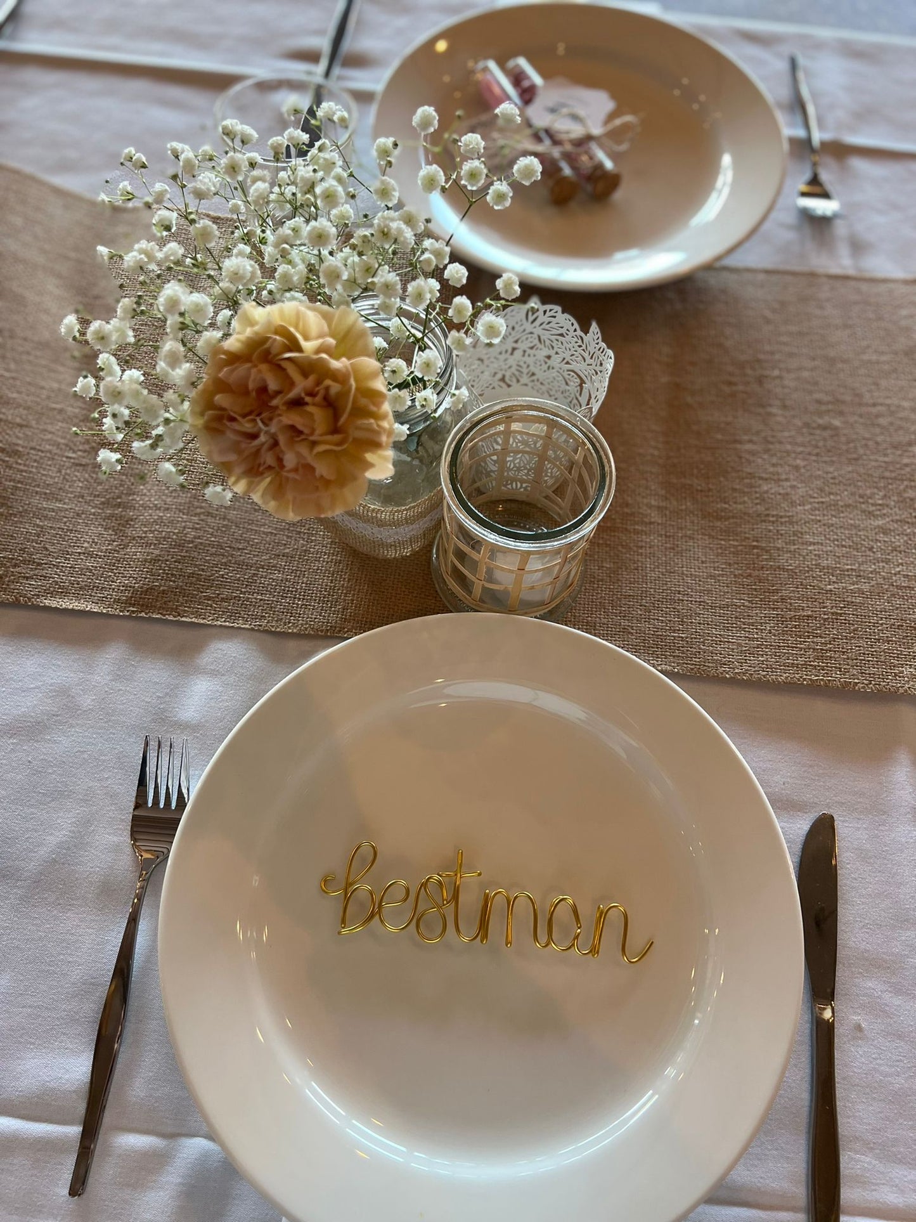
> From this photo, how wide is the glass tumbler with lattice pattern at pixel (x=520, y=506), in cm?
Around 7.0 cm
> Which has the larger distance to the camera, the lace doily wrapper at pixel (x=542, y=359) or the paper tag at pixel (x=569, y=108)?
The paper tag
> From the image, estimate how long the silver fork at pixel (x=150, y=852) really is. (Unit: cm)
Around 20.2 cm
